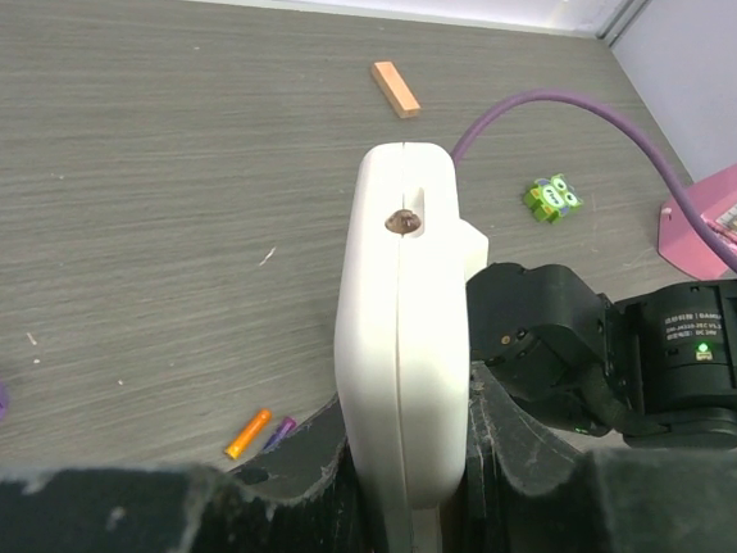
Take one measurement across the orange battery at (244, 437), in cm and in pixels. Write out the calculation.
True span ~ 4.3 cm
Endpoints: (229, 456), (268, 411)
Span in the image = sqrt((268 - 229)**2 + (456 - 411)**2) = 60 px
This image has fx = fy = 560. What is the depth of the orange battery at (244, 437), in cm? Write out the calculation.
Distance from the camera = focal length * true span / span in the image = 560 * 4.3 / 60 = 40.1 cm
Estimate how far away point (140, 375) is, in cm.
41.2
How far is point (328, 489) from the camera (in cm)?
6.9
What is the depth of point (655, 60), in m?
0.922
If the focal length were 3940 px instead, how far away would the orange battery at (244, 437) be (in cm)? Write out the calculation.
Distance from the camera = focal length * true span / span in the image = 3940 * 4.3 / 60 = 282.4 cm
